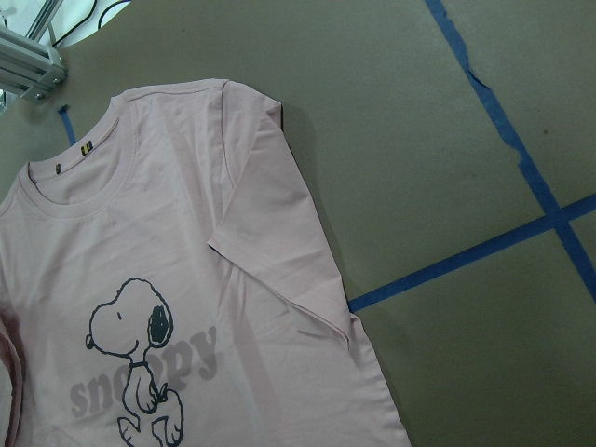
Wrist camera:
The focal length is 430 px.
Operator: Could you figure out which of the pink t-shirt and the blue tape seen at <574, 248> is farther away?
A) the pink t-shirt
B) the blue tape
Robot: A) the pink t-shirt
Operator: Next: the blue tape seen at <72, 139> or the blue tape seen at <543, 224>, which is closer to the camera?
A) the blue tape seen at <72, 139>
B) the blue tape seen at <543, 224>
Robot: B) the blue tape seen at <543, 224>
